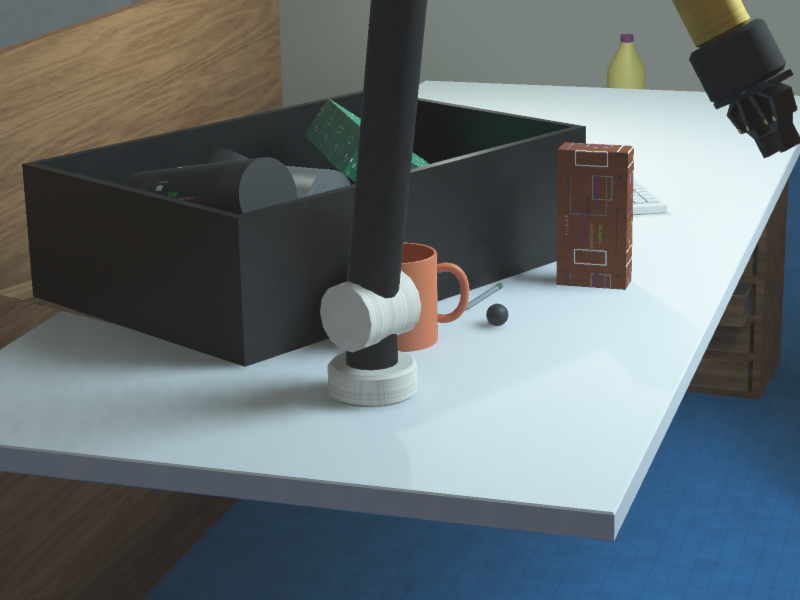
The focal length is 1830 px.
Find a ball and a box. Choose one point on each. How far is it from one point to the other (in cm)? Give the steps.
Ball: at (497, 314), depth ≈ 212.8 cm
Box: at (594, 215), depth ≈ 225.1 cm
Offset in the image plane ≈ 17.5 cm
Depth offset = 225.1 − 212.8 = 12.3 cm
Straight-line distance = √(offset in the image plane² + depth offset²) = √(17.5² + 12.3²) = 21.4 cm
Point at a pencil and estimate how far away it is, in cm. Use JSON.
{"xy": [484, 296], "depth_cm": 223.7}
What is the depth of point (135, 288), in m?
2.130
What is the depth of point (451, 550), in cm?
342.1
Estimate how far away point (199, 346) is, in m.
2.070
